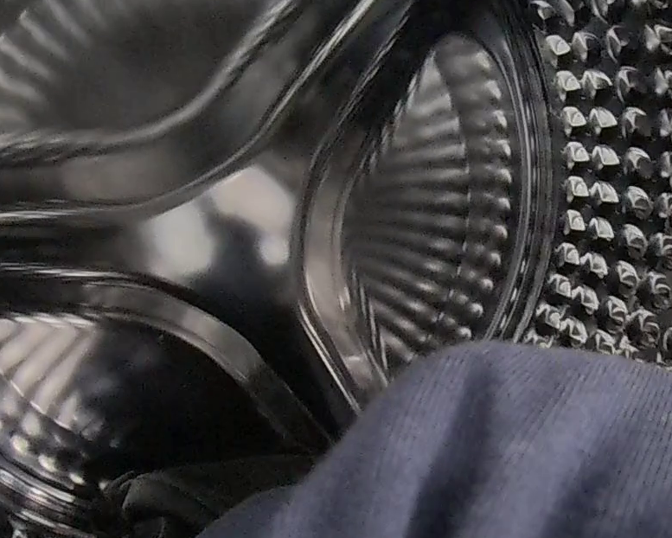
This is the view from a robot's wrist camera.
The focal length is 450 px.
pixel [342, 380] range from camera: 0.304 metres
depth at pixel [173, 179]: 0.240 metres
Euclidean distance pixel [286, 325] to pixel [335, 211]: 0.076 metres
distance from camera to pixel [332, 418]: 0.309 metres
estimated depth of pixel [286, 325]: 0.279 metres
